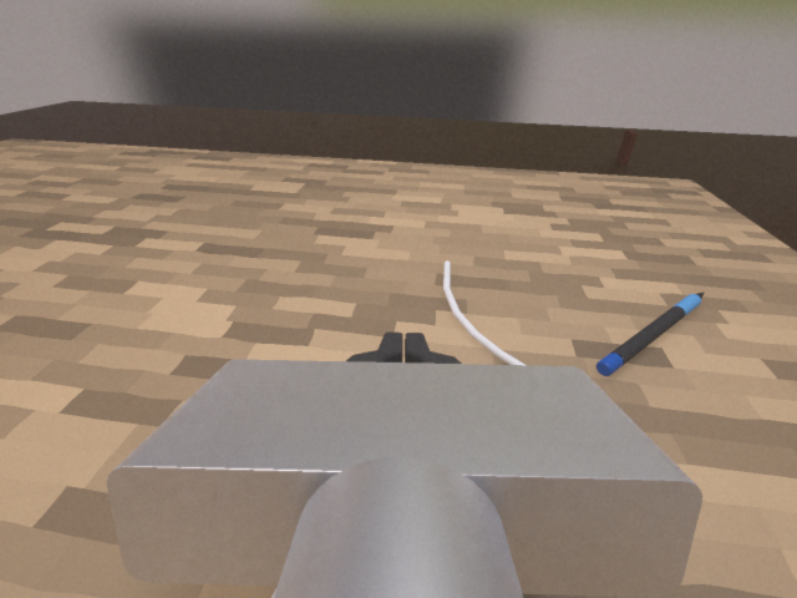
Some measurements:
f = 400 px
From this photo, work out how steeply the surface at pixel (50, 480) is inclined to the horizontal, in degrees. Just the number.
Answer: 0
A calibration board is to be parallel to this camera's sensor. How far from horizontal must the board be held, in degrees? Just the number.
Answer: 55
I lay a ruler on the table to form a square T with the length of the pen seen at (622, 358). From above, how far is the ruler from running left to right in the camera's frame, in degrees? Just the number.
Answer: 52
